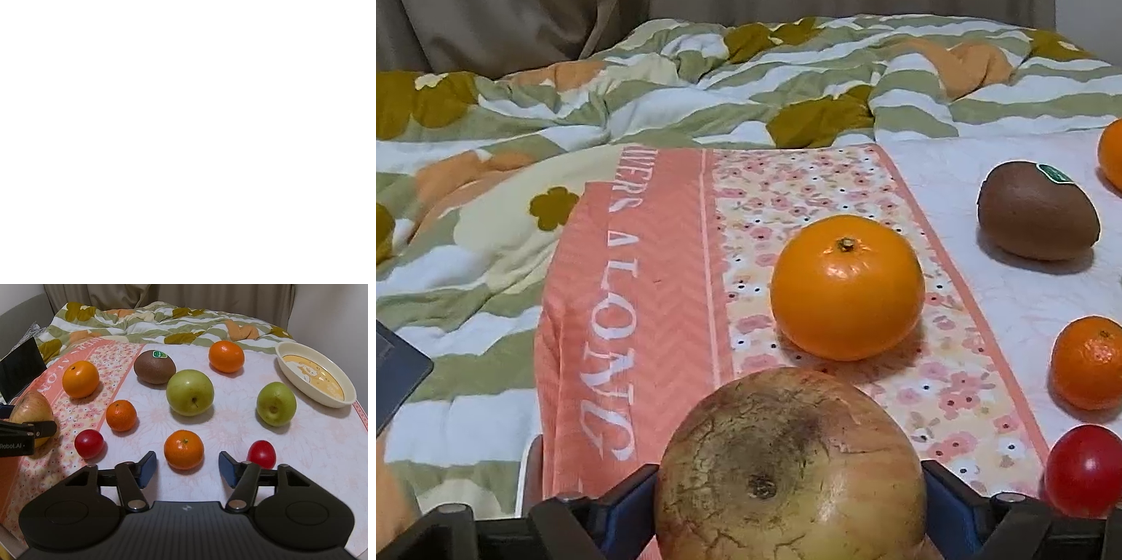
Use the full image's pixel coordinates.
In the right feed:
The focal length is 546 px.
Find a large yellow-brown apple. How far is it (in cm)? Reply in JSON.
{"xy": [790, 497], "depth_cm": 11.7}
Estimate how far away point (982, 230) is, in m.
0.266
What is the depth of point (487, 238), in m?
0.579
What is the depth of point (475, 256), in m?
0.571
